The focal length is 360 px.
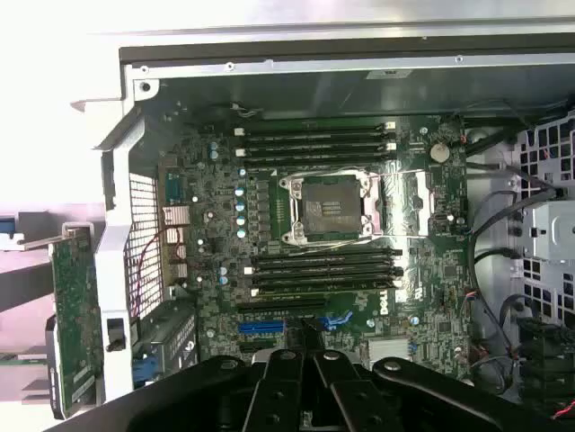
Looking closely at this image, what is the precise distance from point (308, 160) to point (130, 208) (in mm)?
188

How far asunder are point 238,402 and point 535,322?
13.13 inches

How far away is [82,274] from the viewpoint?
0.32 m

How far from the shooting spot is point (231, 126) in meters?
0.35

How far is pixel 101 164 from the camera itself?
220 millimetres

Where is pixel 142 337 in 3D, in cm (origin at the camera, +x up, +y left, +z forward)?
(-8.5, 10.5, 25.7)

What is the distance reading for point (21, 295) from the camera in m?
0.30

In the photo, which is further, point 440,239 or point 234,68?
point 440,239

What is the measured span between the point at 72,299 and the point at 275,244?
0.621 feet

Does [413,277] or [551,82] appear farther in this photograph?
[413,277]

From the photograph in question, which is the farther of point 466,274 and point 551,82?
point 466,274

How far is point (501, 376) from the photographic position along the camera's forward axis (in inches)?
14.10

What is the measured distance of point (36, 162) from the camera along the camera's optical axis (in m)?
0.37

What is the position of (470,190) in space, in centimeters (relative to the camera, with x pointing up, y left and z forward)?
(3.1, -19.4, 37.2)

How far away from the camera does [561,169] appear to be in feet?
1.05

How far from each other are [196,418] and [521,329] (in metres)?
0.34

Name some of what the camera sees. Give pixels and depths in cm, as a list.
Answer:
- gpu [75, 316]: 31.3 cm

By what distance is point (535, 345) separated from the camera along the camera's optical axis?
31.0 cm
